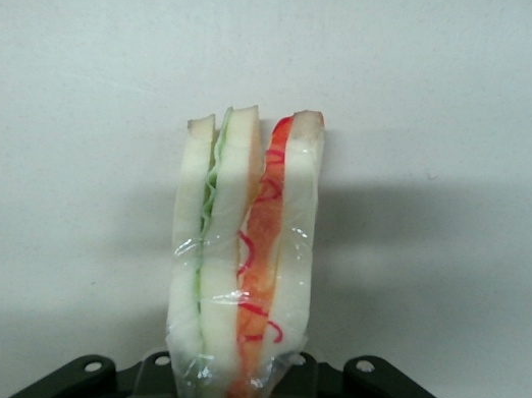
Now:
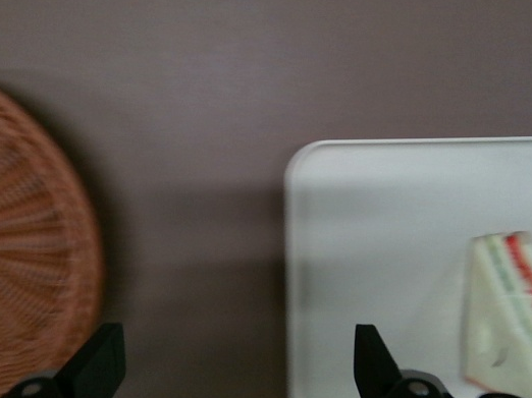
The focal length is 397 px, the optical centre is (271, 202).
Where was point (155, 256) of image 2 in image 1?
out of view
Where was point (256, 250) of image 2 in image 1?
out of view
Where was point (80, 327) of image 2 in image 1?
out of view
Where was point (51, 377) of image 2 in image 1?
on the gripper
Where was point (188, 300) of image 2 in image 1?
out of view
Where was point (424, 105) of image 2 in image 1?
out of view
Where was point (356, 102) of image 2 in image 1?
out of view
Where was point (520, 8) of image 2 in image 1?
out of view
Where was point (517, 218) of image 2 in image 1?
[296, 111]
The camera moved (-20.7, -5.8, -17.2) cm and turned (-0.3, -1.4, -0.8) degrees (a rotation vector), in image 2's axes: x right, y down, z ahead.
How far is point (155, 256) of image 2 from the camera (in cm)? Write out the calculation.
Match in image 1: out of view, so can't triangulate
Estimated depth: about 35.0 cm
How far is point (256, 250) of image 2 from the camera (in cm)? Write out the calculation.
Match in image 1: out of view, so can't triangulate
Estimated depth: about 35.4 cm
